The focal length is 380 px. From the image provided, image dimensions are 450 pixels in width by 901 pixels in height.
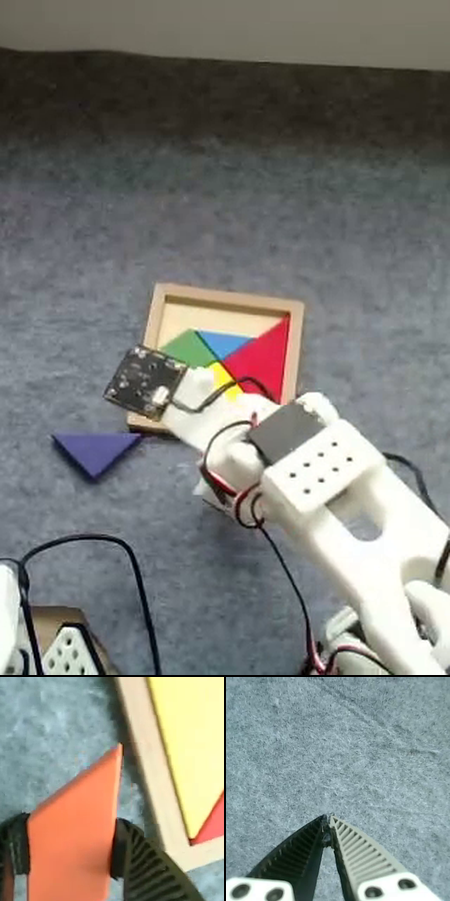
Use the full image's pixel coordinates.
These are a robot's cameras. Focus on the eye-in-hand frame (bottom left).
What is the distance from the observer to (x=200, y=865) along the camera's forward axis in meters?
0.16

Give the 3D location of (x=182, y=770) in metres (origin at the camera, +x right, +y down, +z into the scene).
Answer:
(0.027, -0.007, 0.145)

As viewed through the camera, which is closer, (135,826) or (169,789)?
(135,826)

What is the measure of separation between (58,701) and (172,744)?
1.78 inches

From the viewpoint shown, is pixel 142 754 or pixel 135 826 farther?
pixel 142 754

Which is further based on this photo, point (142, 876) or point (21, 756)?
point (21, 756)

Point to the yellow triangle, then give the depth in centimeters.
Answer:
(204, 696), 13.7 centimeters

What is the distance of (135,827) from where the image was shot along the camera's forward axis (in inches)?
4.74

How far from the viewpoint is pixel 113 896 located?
168 mm

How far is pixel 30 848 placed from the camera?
4.70 inches

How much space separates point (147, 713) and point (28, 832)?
0.06m

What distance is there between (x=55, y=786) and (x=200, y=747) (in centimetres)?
5.7

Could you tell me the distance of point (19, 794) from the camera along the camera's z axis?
0.15 m

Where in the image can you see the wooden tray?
(140, 747)

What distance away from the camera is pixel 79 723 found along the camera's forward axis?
0.14 meters

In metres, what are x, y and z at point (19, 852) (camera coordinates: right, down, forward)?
(-0.027, 0.019, 0.112)

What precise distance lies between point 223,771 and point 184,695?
33 mm

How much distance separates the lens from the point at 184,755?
14.4 cm

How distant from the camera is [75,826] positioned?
116 millimetres
